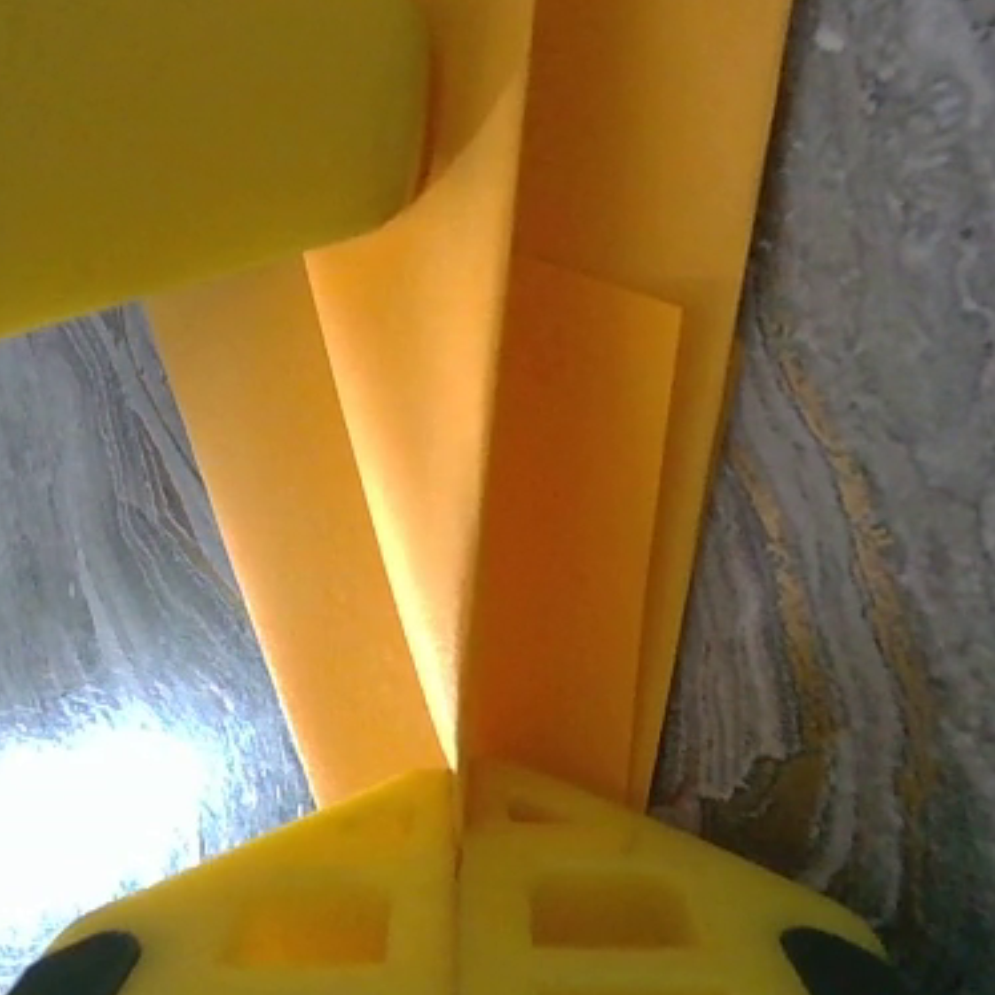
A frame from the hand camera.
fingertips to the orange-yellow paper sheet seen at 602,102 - Right: 1.0 centimeters, up: 6.1 centimeters, forward: 0.8 centimeters
